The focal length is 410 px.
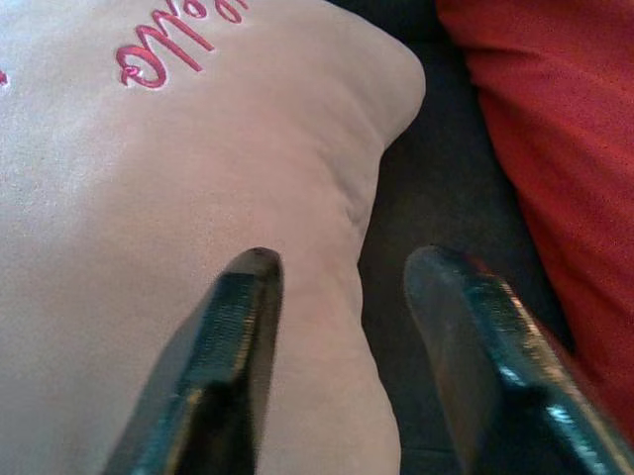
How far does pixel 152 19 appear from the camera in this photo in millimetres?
213

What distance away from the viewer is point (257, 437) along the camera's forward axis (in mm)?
74

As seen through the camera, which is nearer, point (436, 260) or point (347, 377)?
point (436, 260)

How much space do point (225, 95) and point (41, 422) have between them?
158mm

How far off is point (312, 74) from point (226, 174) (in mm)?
112

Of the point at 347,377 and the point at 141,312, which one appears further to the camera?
the point at 347,377

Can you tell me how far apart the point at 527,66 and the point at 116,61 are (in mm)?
341

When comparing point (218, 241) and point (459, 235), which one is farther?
point (459, 235)

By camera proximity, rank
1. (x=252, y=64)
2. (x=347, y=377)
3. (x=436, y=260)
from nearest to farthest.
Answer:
(x=436, y=260)
(x=347, y=377)
(x=252, y=64)

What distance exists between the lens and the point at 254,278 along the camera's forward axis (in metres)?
0.078

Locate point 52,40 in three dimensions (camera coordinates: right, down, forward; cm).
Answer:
(-13.0, -9.4, 18.9)

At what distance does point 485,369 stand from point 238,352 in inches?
1.55

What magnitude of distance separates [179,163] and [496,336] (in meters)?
0.147

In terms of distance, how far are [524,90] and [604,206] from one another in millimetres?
128

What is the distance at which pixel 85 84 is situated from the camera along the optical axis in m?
0.178

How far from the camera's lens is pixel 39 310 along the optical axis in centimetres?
13.4

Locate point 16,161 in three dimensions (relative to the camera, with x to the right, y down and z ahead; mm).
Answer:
(-120, -29, 154)

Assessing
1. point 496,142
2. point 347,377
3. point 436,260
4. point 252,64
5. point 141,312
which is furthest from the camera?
point 496,142

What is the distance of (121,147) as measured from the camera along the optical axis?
0.164m

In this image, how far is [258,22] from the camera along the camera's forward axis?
24.9cm

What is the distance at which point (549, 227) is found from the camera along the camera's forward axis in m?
0.324

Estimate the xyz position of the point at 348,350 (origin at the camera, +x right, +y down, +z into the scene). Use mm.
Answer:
(12, 55, 188)

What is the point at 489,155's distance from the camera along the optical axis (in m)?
0.389
